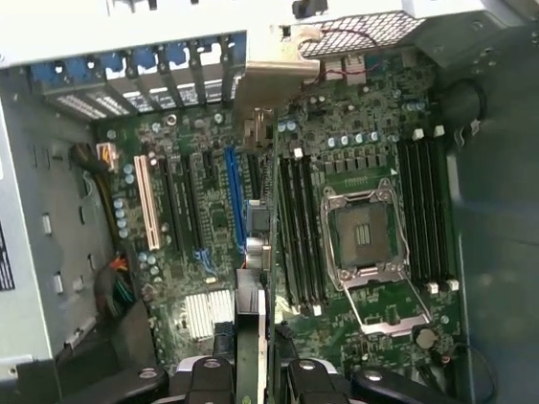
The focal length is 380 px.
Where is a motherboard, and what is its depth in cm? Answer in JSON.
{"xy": [366, 263], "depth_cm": 35.9}
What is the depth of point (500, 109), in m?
0.279
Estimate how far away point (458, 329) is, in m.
0.373
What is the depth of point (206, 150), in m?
0.341
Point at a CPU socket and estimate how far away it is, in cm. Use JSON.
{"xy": [364, 235], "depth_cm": 35.8}
